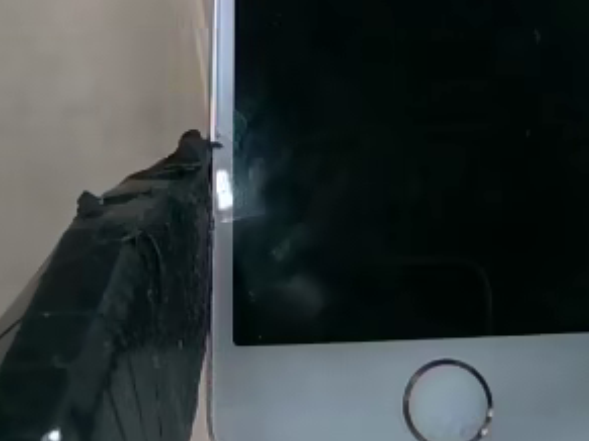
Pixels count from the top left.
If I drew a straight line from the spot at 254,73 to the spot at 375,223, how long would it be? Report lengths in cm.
About 2.5 cm.
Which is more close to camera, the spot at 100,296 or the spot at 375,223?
The spot at 100,296.
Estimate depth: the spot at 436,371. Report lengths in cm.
About 9.4 cm.
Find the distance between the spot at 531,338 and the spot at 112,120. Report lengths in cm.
About 7.5 cm.
